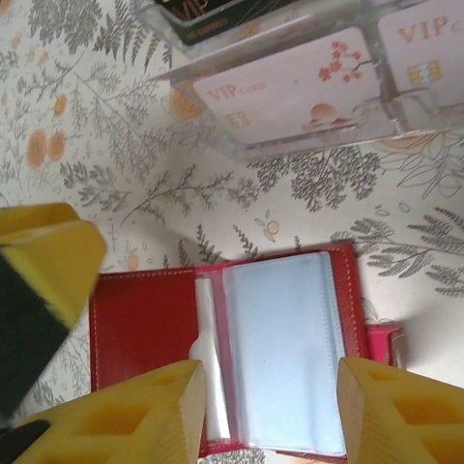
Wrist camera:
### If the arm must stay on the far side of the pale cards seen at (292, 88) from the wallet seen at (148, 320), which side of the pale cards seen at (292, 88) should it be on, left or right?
Right.

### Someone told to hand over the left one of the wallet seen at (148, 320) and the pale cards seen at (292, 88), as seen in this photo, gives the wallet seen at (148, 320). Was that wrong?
No.

